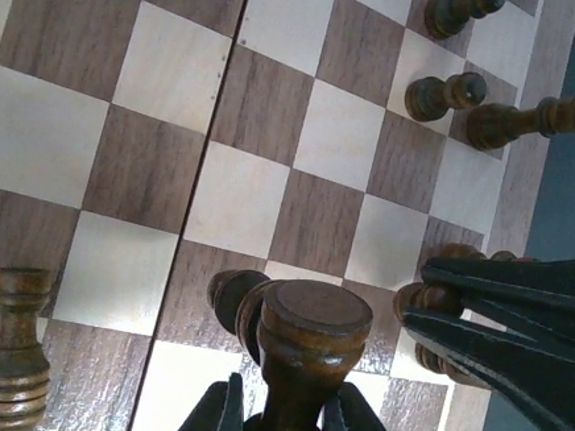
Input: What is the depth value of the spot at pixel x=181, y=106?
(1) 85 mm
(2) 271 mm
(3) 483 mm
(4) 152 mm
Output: (4)
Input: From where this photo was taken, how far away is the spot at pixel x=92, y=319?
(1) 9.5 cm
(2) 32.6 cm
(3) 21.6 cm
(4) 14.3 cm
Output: (4)
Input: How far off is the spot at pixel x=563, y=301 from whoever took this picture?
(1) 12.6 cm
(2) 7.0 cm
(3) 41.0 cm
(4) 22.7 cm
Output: (1)
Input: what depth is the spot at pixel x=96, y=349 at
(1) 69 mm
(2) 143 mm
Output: (2)
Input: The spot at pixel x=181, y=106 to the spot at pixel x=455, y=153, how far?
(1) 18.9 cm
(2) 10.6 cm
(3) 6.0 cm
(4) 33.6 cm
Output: (2)
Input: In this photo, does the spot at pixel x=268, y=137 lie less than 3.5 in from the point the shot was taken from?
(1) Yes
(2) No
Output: (2)
